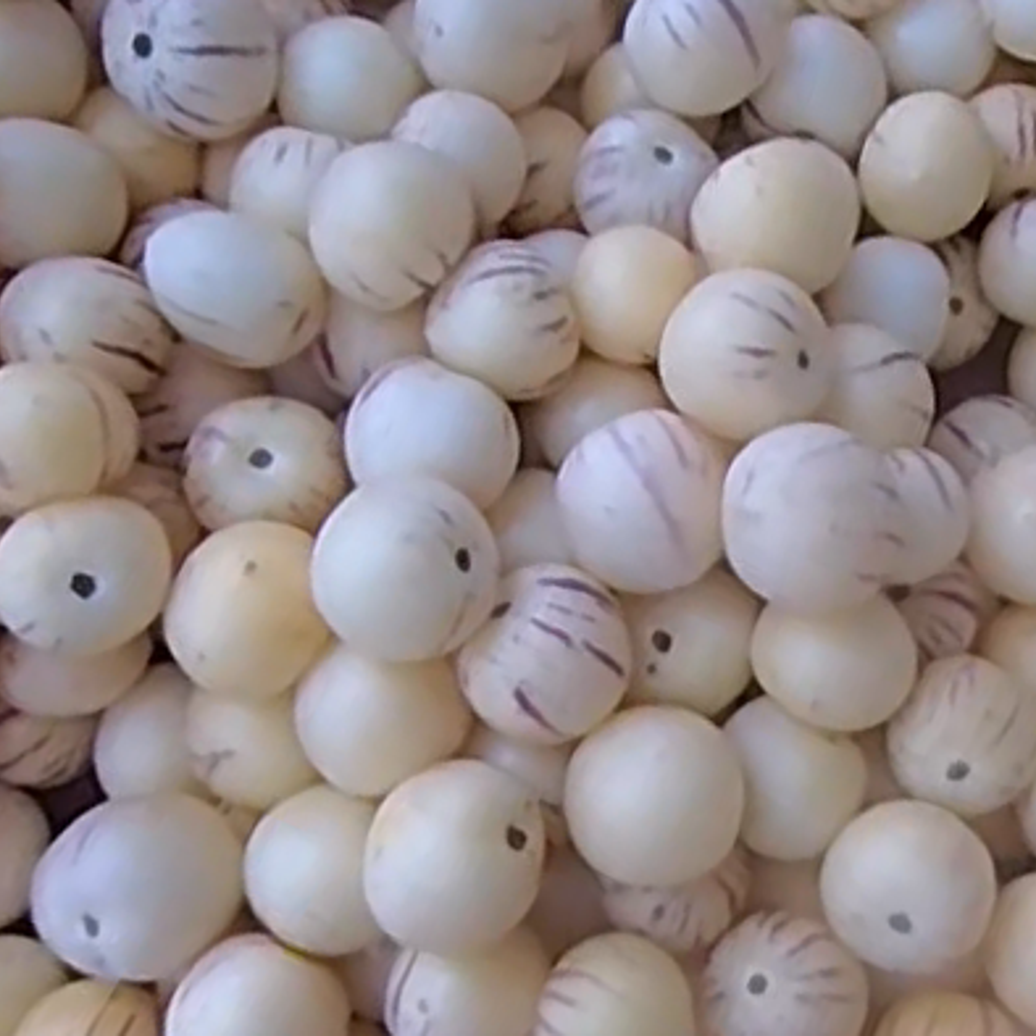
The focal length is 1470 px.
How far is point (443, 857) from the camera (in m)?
0.391
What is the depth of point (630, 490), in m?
0.411
